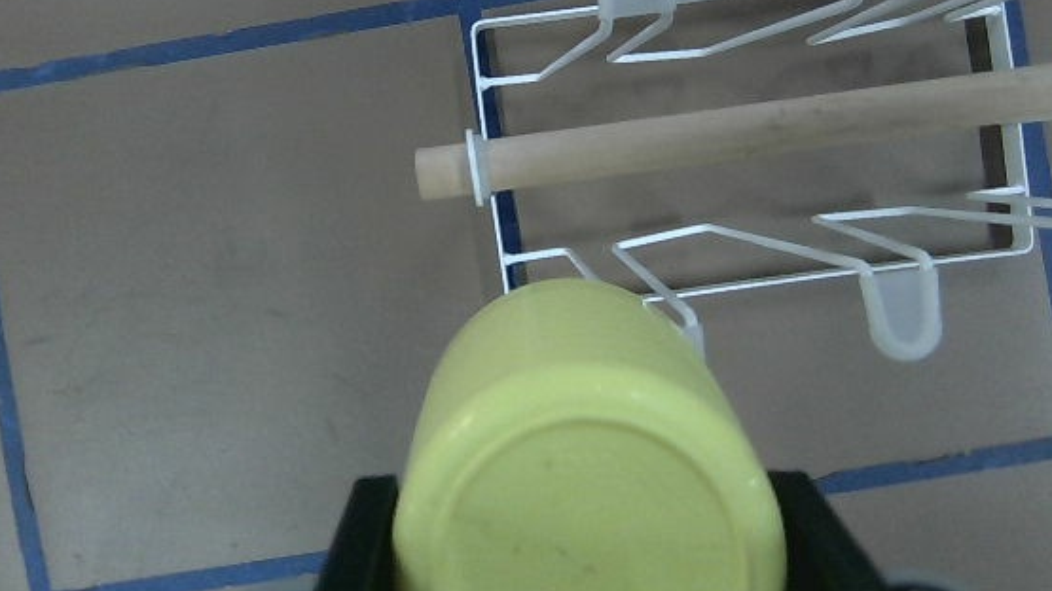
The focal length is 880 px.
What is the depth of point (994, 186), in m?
0.389
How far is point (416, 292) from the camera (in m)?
0.396
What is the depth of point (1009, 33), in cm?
38.7
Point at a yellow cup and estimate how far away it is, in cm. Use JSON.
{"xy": [588, 510], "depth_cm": 13.1}
